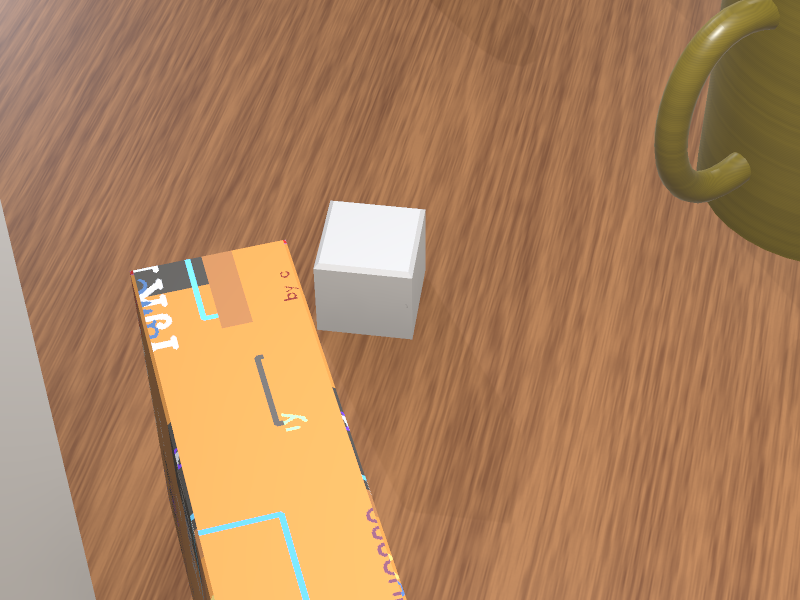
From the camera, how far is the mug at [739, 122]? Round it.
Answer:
55 centimeters
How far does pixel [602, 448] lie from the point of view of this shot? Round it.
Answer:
51 centimeters
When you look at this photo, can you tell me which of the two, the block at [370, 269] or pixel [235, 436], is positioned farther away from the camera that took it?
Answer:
The block at [370, 269]
